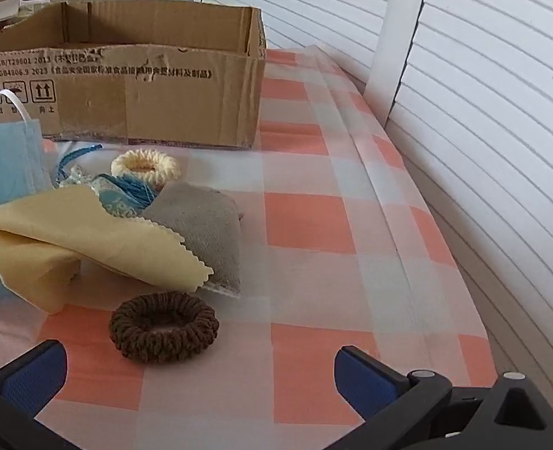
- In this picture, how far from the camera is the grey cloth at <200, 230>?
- 211 mm
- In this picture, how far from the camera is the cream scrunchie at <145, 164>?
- 288 mm
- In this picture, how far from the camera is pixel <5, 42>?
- 319 mm
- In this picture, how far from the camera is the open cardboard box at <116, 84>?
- 275 mm
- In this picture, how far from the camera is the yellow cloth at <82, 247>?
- 170 mm
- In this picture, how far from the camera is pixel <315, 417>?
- 166 mm
